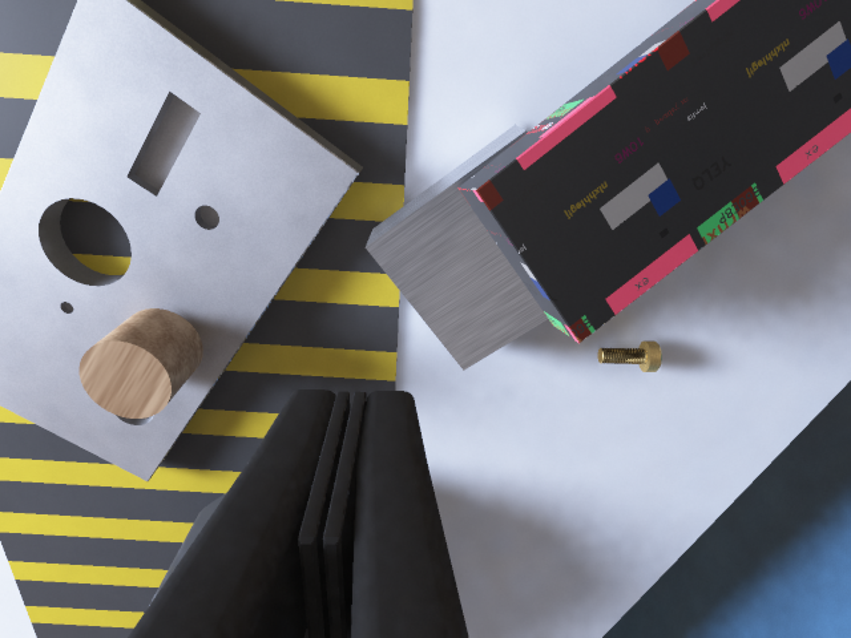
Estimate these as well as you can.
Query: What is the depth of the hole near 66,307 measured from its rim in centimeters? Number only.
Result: 0.3
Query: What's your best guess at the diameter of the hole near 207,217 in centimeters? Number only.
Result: 1.0
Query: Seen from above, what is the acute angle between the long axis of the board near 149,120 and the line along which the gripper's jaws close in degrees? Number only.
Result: 54
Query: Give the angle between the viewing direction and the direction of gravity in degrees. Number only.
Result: 25
